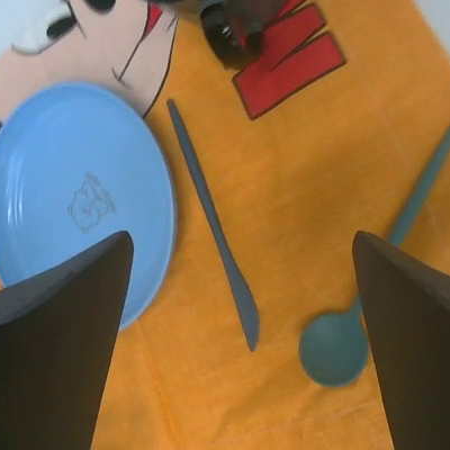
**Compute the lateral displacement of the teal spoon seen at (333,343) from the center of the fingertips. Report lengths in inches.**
right by 2.3 inches

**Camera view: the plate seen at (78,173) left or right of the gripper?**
left

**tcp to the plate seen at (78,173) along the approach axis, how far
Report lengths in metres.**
0.157 metres

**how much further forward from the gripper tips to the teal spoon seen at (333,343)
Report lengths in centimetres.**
1.8 centimetres

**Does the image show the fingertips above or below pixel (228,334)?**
above

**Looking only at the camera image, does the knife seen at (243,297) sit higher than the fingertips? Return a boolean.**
false

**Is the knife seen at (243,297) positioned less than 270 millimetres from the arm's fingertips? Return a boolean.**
true

